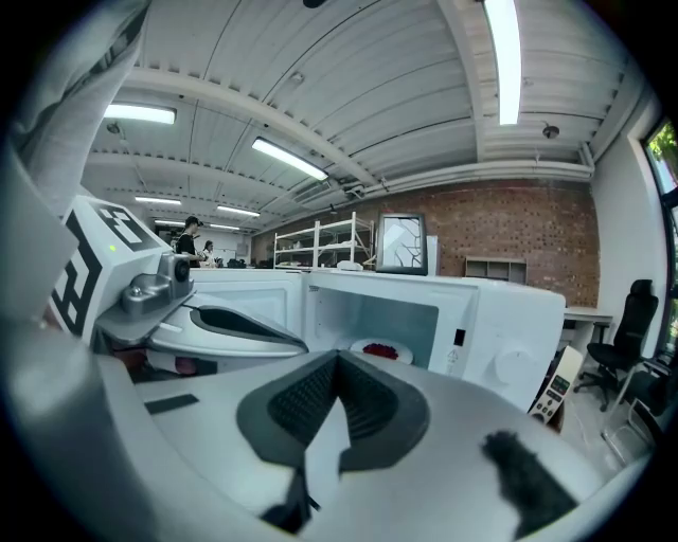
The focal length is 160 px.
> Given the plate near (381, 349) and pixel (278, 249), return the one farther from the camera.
Pixel (278, 249)
